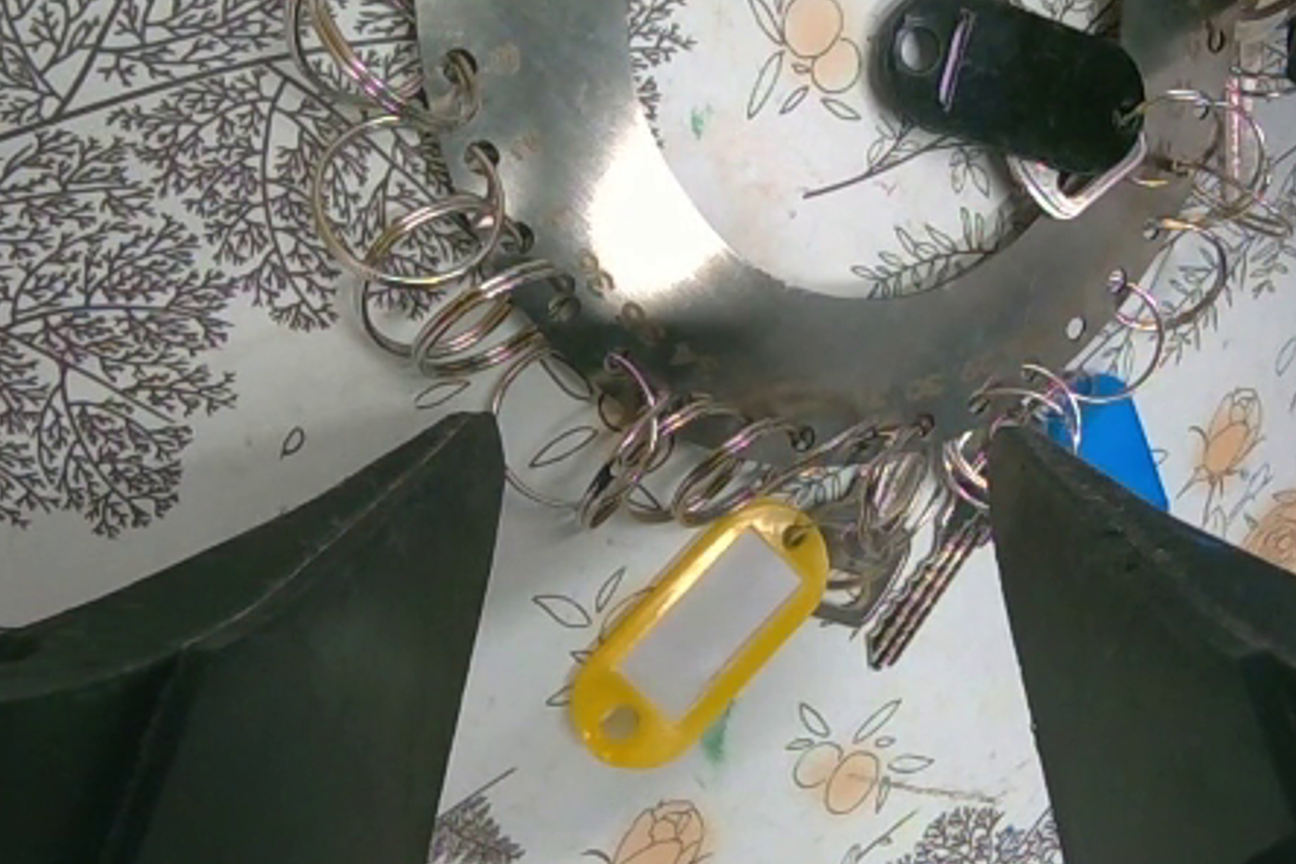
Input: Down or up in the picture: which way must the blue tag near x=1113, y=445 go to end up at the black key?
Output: up
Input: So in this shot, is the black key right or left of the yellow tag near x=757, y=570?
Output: right
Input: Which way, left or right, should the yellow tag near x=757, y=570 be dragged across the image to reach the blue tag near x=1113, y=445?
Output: right
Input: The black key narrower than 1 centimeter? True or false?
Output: false
